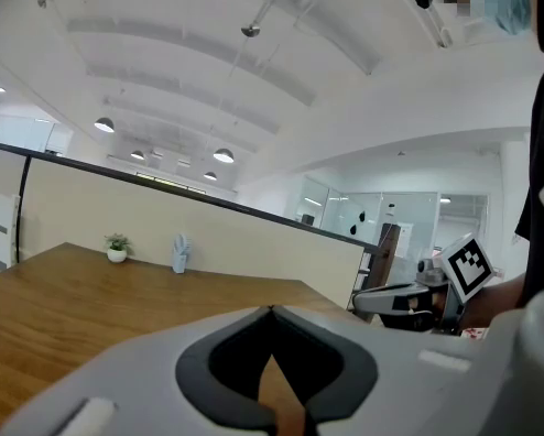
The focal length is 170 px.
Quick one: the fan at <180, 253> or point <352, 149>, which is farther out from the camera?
Point <352, 149>
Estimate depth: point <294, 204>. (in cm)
377.2 cm
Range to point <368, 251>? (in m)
1.182 m
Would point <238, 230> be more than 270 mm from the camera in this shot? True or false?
True
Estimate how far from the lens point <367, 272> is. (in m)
1.279 m
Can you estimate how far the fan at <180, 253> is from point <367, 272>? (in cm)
141.9 cm
